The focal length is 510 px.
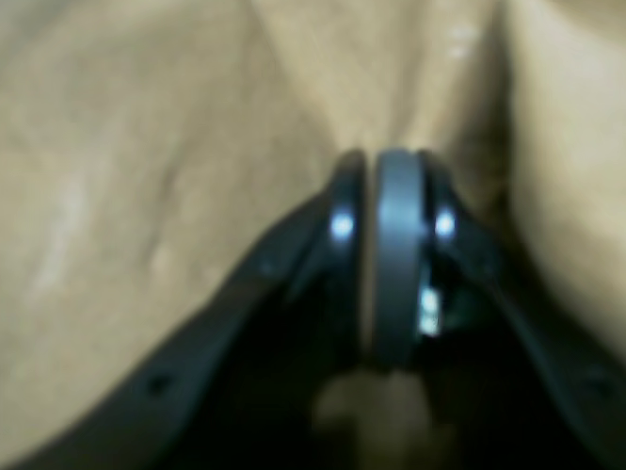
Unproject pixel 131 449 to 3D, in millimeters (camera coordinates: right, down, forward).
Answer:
(-18, 22, 56)

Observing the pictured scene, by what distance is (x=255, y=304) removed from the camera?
76 millimetres

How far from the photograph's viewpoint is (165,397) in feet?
0.204

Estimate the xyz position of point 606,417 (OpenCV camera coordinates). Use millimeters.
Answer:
(32, 20, 53)

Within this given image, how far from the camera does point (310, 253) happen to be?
0.090 m

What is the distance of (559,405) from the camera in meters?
0.056

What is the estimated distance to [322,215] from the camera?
0.095m

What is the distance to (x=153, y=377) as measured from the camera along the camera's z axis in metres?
0.066

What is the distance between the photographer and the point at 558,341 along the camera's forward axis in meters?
0.064

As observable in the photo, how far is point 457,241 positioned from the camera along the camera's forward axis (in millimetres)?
86

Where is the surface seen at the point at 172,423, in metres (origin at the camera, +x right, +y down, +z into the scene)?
(-0.015, 0.021, 0.059)

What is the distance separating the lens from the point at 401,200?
0.092 metres
